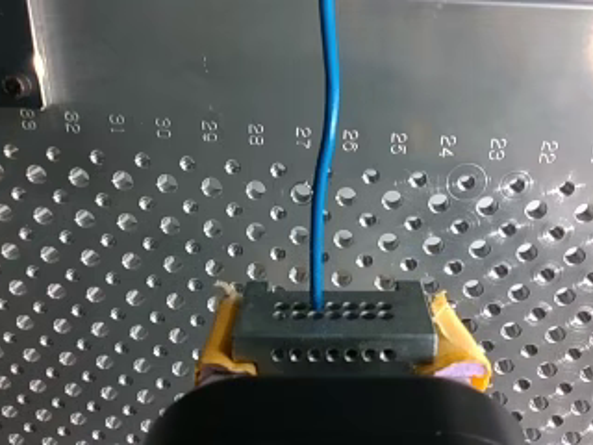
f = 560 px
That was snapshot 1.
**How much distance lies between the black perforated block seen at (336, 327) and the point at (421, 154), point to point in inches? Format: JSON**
{"value_in": 5.2}

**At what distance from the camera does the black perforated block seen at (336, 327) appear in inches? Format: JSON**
{"value_in": 4.6}

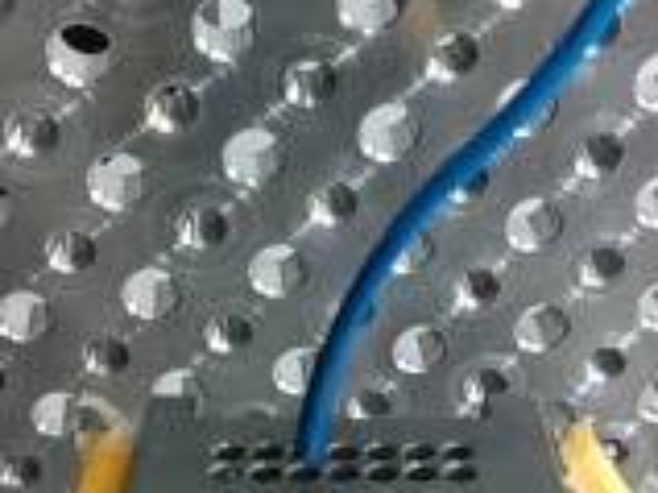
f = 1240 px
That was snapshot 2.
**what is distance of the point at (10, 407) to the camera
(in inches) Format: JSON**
{"value_in": 8.0}

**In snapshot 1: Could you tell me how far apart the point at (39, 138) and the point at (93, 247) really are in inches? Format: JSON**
{"value_in": 2.1}

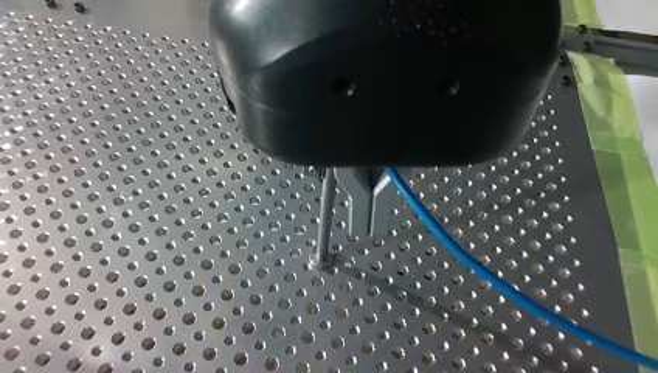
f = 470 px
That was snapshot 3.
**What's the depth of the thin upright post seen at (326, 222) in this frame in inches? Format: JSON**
{"value_in": 11.9}

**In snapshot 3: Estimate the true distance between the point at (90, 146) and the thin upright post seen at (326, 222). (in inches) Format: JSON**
{"value_in": 8.7}

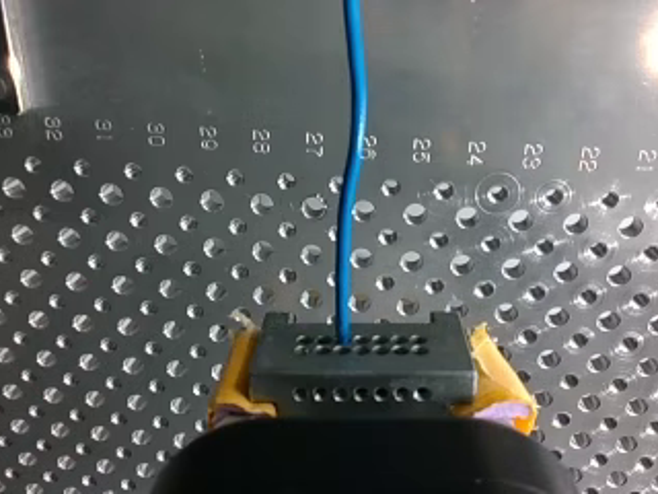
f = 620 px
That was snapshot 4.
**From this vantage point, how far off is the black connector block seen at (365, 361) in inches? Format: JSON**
{"value_in": 4.5}

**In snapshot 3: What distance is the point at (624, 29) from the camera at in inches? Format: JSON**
{"value_in": 21.0}

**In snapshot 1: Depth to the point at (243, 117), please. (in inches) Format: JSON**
{"value_in": 9.3}

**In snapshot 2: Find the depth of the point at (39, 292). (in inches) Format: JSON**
{"value_in": 7.6}

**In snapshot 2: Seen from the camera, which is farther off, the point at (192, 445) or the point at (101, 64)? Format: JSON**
{"value": "point at (101, 64)"}

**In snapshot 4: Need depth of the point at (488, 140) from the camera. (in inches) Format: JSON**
{"value_in": 8.8}

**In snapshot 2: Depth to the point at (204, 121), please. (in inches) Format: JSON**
{"value_in": 7.1}

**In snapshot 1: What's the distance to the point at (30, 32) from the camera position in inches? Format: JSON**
{"value_in": 9.1}

